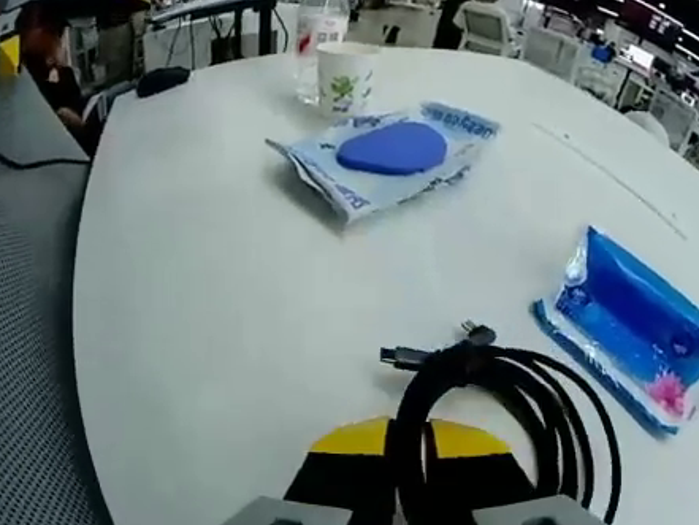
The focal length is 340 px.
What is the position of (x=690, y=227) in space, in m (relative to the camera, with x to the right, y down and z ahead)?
(0.460, -0.057, 0.278)

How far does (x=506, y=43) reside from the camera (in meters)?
2.094

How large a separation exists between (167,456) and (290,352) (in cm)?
8.1

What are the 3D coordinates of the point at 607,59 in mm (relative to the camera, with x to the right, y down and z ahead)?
(2255, -1969, 1977)

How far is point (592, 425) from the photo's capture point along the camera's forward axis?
125 mm

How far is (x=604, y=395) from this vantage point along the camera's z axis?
13.7cm

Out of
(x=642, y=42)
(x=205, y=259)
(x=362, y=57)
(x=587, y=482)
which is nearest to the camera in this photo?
(x=587, y=482)

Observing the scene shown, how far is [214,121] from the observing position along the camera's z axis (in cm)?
34.6

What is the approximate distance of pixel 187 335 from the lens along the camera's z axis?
6.34 inches

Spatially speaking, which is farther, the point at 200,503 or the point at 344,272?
the point at 344,272

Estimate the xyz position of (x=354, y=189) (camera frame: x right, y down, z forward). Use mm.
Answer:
(3, -53, 240)

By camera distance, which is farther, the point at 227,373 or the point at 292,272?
the point at 292,272

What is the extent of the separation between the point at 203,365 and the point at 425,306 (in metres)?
0.122

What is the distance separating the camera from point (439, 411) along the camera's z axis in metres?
0.138

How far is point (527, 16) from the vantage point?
2104mm

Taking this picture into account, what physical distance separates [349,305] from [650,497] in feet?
0.678

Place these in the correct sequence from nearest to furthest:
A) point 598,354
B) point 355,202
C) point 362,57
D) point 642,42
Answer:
1. point 598,354
2. point 355,202
3. point 362,57
4. point 642,42

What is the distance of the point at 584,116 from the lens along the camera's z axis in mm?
524

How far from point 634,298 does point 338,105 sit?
32.0 cm

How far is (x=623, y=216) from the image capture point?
0.267 metres

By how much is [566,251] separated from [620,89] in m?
3.223

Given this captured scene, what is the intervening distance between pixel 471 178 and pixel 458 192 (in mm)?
32

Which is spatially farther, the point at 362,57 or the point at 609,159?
the point at 609,159
